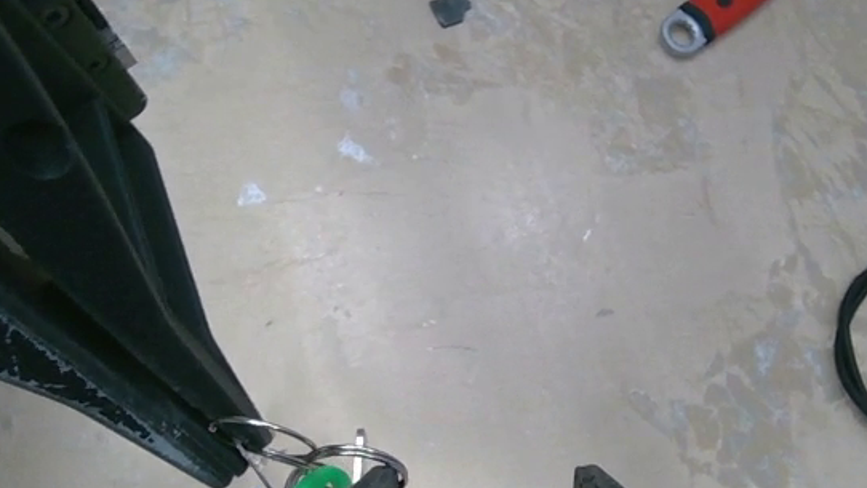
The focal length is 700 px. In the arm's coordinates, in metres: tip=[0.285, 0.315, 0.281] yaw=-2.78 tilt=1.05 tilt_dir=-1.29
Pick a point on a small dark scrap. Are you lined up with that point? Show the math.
Small dark scrap: at (448, 8)
Where the gripper would land, going straight down: (425, 481)
Error right in the picture ≈ 0.008 m
Error up in the picture ≈ 0.321 m
Picture right, in the arm's axes = (cos(yaw), sin(yaw)) = (cos(-2.78), sin(-2.78)) = (-0.935, -0.354)
Picture up, in the arm's axes = (-sin(yaw), cos(yaw)) = (0.354, -0.935)
Move = error right × picture right + error up × picture up = 0.008 × (-0.935, -0.354) + 0.321 × (0.354, -0.935) = (0.106, -0.303) m
Goal = tip + move = (0.285, 0.315) + (0.106, -0.303) = (0.391, 0.012) m
Distance to move = √(0.106² + (-0.303)²) = 0.321 m
Lined up (within 0.02 m)? 0.321 ≥ 0.02, so no
